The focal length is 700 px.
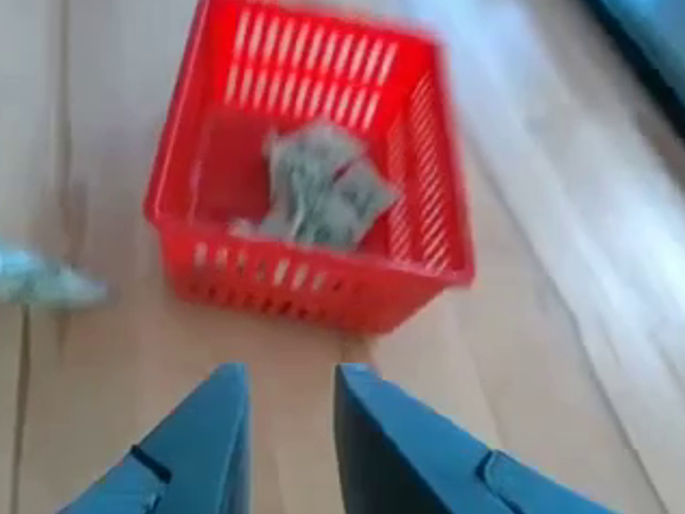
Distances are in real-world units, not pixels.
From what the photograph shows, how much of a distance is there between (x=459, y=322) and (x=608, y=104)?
0.216m

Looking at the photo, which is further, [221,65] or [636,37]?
[636,37]

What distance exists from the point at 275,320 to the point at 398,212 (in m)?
0.076

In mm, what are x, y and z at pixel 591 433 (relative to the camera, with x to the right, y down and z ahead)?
(95, 69, 288)

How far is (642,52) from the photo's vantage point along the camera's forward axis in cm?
47.6

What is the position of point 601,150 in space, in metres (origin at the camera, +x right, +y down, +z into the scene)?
(0.141, -0.059, 0.416)

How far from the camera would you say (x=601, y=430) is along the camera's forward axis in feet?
0.953

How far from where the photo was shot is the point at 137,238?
28.5 centimetres

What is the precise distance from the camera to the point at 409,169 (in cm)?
31.9

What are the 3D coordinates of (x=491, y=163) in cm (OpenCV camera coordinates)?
(7.6, -4.9, 38.3)

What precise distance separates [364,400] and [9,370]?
0.185 meters

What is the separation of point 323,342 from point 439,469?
20.6 centimetres

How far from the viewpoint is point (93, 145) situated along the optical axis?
312 mm

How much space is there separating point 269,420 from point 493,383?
95 mm

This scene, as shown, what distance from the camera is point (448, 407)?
0.276 metres

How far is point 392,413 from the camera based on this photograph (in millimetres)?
88

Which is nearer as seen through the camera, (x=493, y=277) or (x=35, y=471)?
(x=35, y=471)

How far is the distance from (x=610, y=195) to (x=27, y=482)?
316 millimetres

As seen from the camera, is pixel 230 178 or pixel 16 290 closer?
pixel 16 290

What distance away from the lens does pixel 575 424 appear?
28.8cm

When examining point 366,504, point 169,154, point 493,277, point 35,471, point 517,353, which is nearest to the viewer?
point 366,504

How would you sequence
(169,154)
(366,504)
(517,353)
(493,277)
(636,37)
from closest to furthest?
(366,504) < (169,154) < (517,353) < (493,277) < (636,37)

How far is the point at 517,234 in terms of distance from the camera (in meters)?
0.353
